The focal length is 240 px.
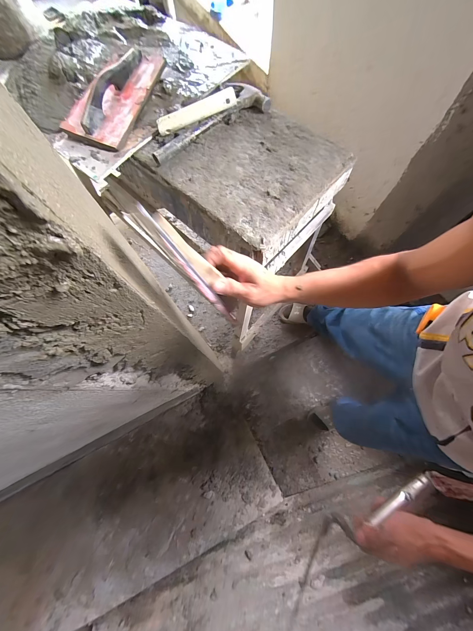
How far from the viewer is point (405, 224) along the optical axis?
38.55 inches

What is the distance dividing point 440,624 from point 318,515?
1.760 ft

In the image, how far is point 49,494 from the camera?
1.10 meters

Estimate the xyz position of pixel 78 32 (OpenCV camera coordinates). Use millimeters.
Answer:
(-433, -776, 662)

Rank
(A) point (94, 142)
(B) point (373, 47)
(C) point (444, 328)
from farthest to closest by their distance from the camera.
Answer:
(B) point (373, 47)
(A) point (94, 142)
(C) point (444, 328)

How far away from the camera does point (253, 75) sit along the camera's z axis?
4.515 ft

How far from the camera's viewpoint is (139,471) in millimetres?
1112

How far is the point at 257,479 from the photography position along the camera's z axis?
3.545 feet

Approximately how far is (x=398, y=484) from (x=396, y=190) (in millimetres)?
1235

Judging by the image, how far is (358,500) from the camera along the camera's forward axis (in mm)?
1046

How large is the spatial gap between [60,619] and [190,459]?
742mm

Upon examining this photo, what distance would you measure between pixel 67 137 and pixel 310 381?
49.97 inches

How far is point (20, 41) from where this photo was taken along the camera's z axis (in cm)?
68.8

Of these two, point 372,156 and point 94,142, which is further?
point 372,156

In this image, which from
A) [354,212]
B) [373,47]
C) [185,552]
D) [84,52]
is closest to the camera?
[84,52]

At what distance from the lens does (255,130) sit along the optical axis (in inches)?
23.69

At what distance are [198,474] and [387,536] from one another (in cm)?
95.9

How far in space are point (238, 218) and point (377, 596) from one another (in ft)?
4.95

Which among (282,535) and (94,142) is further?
(282,535)

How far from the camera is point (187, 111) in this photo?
0.56 meters

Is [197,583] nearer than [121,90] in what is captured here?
No

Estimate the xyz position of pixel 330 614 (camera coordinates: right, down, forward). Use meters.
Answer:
(0.356, 1.137, 0.919)

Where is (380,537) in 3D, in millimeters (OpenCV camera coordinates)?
(199, 305, 333)
